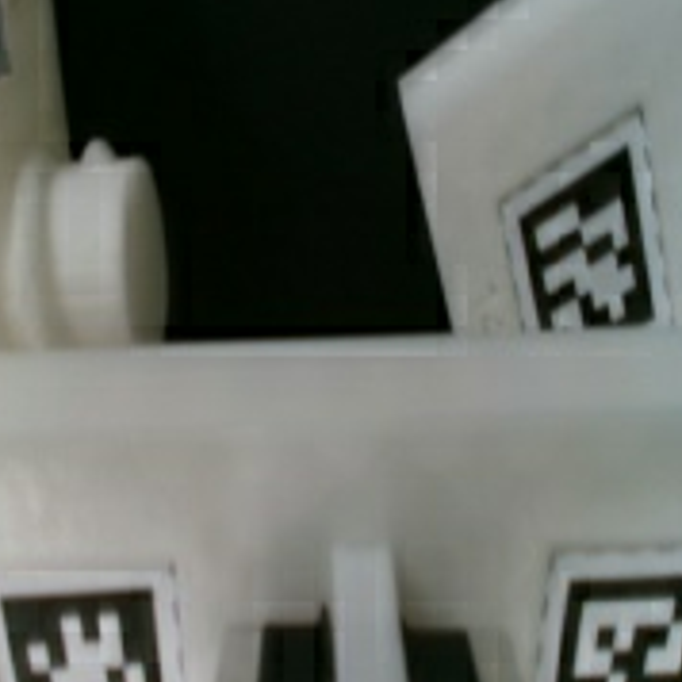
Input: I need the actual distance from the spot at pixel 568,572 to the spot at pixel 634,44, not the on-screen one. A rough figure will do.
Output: Somewhere around 57 millimeters.
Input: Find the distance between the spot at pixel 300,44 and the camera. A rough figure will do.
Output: Somewhere near 120 millimeters.
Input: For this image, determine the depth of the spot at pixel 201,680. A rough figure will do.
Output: 79 millimeters.
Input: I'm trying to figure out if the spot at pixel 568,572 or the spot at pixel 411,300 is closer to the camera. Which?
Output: The nearer one is the spot at pixel 568,572.
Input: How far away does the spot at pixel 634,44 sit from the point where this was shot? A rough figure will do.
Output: Close to 105 millimeters.
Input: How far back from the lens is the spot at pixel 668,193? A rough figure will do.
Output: About 110 millimeters.
